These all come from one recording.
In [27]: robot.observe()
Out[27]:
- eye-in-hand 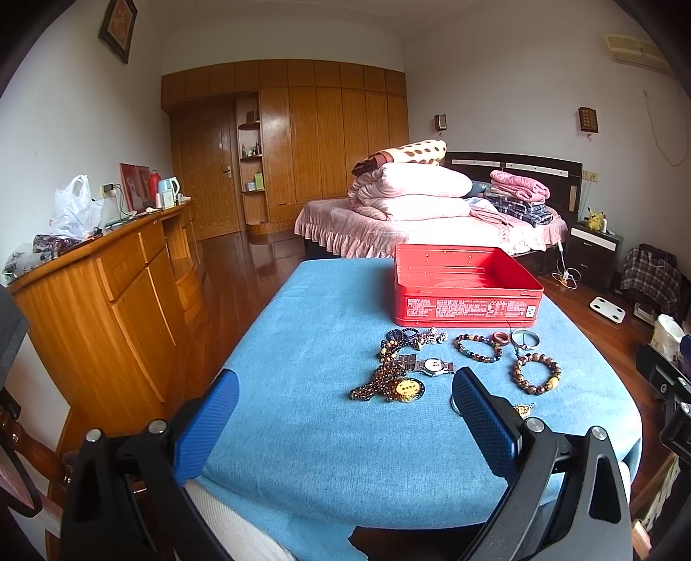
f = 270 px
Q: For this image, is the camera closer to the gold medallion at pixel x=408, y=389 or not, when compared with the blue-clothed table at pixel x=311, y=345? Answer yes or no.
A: Yes.
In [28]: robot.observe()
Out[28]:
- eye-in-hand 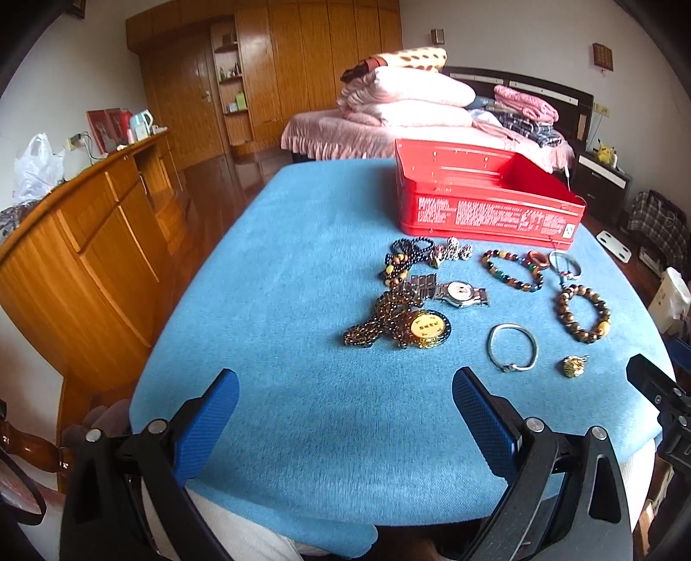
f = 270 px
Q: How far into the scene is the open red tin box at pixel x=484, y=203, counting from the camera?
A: The depth is 9.6 inches.
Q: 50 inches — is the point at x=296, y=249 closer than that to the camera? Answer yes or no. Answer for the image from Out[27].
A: No.
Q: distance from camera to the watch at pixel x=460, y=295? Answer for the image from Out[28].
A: That's 8.3 inches.
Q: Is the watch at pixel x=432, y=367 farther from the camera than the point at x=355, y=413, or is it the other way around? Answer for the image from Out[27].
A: The watch at pixel x=432, y=367 sits farther back.
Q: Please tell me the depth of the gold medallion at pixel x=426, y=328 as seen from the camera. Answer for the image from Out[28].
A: It's roughly 7.6 inches from the lens.
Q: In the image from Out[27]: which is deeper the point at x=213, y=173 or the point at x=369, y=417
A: It would be the point at x=213, y=173.
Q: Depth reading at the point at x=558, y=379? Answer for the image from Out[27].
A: Approximately 9.5 inches.
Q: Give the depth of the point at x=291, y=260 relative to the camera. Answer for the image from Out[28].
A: About 10.8 inches.
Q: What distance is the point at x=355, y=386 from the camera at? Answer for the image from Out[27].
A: Maybe 11.6 inches.
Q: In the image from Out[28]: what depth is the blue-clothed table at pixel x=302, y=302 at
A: That's 9.0 inches.
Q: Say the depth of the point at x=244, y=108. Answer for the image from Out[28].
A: Roughly 98.2 inches from the viewpoint.
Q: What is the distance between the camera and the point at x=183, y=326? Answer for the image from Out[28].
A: 8.5 inches.
